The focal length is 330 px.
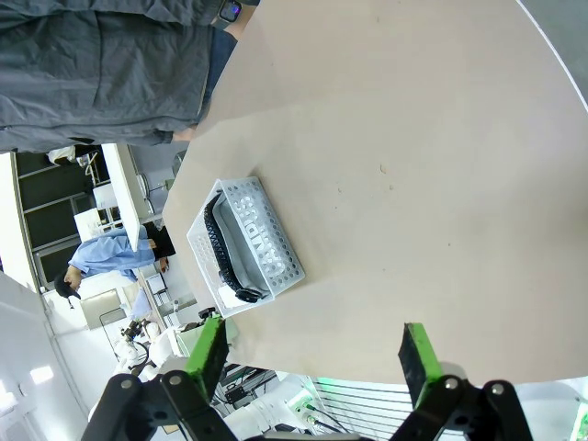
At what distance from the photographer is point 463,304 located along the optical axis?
11.83 inches

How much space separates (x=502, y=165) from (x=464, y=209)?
2.21 inches

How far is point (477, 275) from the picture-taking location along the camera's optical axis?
27.8 cm

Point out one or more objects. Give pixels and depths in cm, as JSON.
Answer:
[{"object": "tabletop", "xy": [441, 184], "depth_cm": 28.6}]

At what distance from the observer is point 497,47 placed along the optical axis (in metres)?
0.190

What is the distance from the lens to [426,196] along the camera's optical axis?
0.999 feet

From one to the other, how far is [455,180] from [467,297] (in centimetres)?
11.6

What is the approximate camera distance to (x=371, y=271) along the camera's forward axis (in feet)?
1.295

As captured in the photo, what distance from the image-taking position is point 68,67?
1.387 feet

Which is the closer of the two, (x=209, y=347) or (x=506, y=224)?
(x=209, y=347)

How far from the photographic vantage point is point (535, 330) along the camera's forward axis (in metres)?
0.241

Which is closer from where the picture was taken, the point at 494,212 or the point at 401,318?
the point at 494,212

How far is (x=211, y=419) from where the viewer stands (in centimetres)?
7.9

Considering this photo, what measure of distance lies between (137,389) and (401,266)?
0.317 m

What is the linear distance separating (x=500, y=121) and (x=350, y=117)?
0.529ft

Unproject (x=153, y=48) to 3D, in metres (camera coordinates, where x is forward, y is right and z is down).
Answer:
(0.503, -0.240, -0.326)

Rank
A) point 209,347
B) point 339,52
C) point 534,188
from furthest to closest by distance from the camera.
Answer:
point 339,52 > point 534,188 > point 209,347

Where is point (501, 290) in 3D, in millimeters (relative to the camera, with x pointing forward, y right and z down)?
(261, 194, 55)
